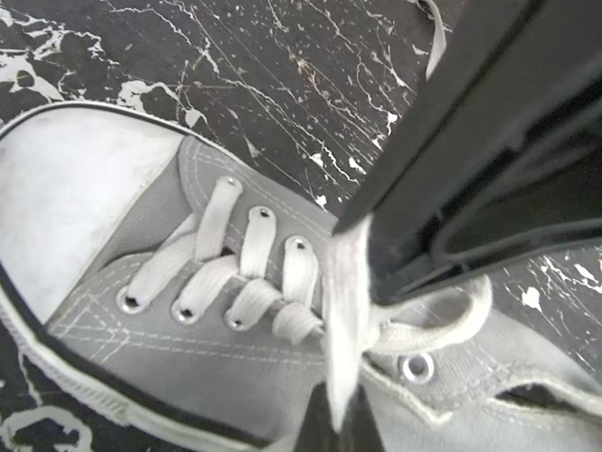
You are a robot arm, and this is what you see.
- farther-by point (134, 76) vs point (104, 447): 5.0 centimeters
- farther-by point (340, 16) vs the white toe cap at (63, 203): 10.6 centimeters
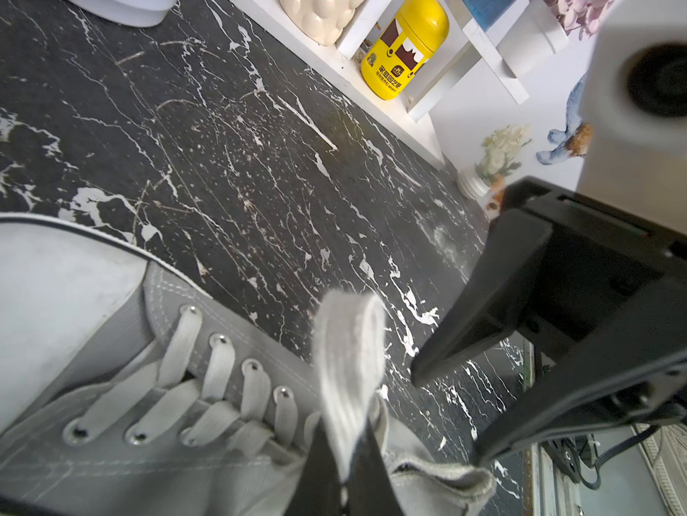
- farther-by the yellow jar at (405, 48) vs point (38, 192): 24.2 centimeters
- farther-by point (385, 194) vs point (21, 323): 26.0 centimeters
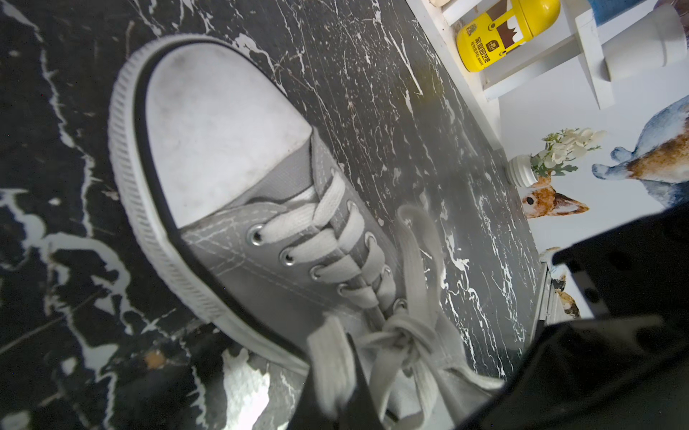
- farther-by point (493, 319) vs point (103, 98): 21.1 centimeters
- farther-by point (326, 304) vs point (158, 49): 3.4 centimeters
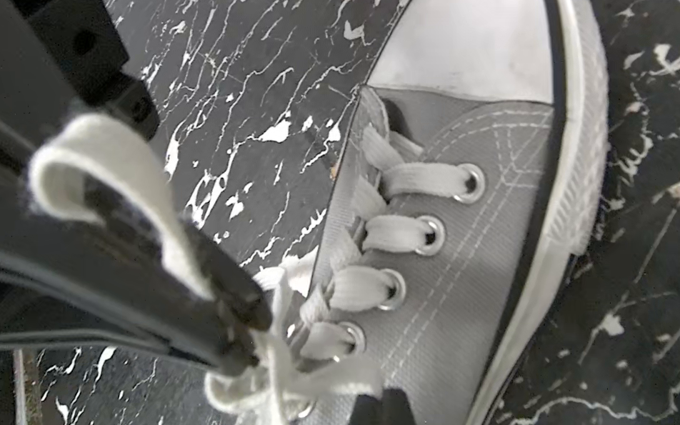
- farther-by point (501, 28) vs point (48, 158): 5.6 centimeters
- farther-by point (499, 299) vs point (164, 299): 4.0 centimeters
